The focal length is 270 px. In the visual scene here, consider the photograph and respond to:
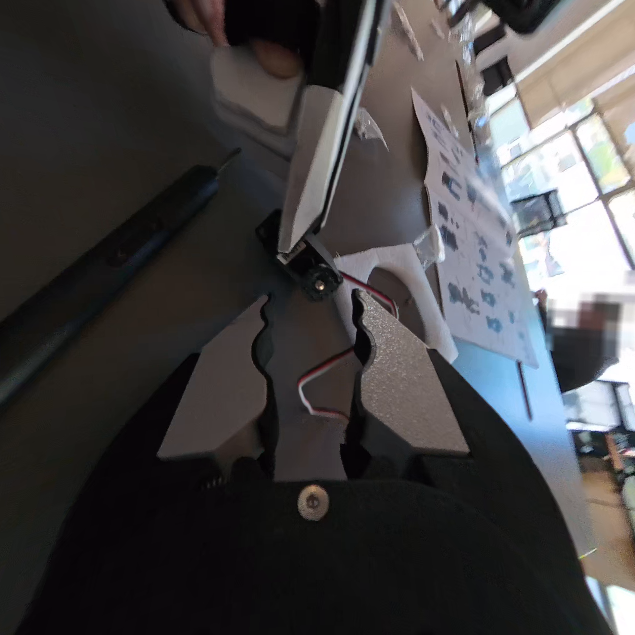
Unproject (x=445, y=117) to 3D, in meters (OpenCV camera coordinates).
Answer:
(0.239, -0.373, 0.496)

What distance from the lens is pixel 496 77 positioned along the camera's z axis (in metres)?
2.751

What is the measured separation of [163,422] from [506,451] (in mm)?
85

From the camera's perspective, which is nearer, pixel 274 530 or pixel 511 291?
pixel 274 530

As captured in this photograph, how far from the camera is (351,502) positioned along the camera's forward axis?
50mm

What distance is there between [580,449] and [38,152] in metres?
3.311

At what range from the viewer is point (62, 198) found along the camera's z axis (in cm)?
11.0

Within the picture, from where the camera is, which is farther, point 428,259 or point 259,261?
point 428,259

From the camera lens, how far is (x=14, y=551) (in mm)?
80

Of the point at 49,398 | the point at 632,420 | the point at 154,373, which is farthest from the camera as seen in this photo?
the point at 632,420

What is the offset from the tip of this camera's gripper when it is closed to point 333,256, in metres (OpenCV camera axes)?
(0.014, -0.034, 0.050)

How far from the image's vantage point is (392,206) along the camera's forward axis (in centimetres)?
28.2

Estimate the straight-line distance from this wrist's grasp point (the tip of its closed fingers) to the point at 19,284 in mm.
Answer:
120

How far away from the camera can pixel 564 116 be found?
344.8 cm

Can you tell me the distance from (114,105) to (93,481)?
6.61 inches

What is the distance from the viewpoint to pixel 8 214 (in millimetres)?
99

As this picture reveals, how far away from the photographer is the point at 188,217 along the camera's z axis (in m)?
0.131

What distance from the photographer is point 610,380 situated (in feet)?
7.996

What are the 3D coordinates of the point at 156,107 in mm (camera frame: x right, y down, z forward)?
(-88, -115, 146)

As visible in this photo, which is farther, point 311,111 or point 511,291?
point 511,291

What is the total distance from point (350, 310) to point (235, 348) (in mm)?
106

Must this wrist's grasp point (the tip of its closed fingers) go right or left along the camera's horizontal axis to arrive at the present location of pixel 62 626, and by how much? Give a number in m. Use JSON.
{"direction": "left", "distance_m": 0.034}

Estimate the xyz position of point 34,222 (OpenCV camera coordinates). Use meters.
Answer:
(-0.109, -0.037, 0.103)

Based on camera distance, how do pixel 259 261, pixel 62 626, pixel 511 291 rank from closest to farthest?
pixel 62 626 < pixel 259 261 < pixel 511 291

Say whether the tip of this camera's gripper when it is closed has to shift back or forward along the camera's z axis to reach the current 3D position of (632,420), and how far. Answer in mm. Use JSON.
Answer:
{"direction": "forward", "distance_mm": 2117}

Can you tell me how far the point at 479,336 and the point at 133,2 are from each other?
0.404 m

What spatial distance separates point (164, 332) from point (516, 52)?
6.340 m
